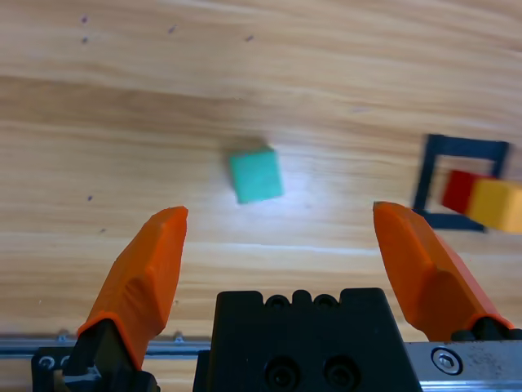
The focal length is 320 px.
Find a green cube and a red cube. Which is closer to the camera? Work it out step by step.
Green cube: pixel (255, 175), depth ≈ 27.2 cm
Red cube: pixel (458, 190), depth ≈ 32.4 cm
Comparison: 27.2 < 32.4
Answer: green cube
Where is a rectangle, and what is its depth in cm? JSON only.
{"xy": [429, 174], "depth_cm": 33.7}
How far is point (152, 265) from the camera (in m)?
0.101
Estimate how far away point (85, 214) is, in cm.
30.2
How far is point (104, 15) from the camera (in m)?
0.263
